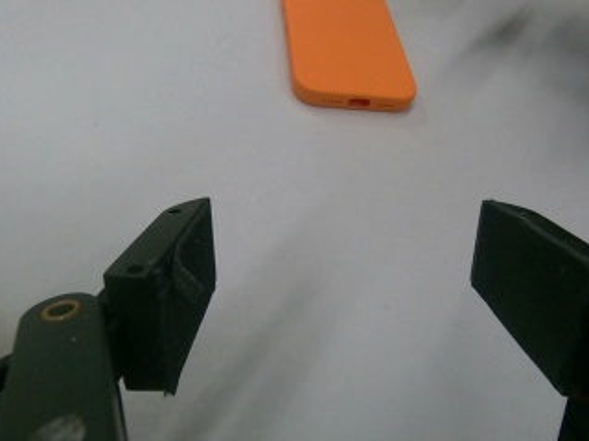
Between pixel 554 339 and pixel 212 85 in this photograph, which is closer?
pixel 554 339

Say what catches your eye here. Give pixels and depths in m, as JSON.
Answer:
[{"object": "case", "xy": [346, 50], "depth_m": 0.246}]

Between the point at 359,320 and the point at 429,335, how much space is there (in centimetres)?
3.1

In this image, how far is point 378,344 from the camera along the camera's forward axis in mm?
164

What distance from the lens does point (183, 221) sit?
3.49 inches

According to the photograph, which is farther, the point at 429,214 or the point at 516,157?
the point at 516,157

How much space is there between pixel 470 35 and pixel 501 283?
27.5 centimetres

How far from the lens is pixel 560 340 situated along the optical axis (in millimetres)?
74

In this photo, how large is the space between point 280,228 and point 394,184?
6.8cm

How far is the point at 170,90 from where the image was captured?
220 millimetres

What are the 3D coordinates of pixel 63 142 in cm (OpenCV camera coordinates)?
(-10.9, -3.7, 19.1)

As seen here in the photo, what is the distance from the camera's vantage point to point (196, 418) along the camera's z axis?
13.9cm

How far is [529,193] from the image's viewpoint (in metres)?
0.223

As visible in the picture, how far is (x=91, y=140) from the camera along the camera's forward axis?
194 mm

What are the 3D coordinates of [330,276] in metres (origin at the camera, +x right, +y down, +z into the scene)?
(0.016, 0.025, 0.176)

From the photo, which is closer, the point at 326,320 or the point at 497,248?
the point at 497,248

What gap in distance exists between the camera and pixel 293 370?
15.3cm

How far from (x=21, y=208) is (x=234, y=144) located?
0.323 feet
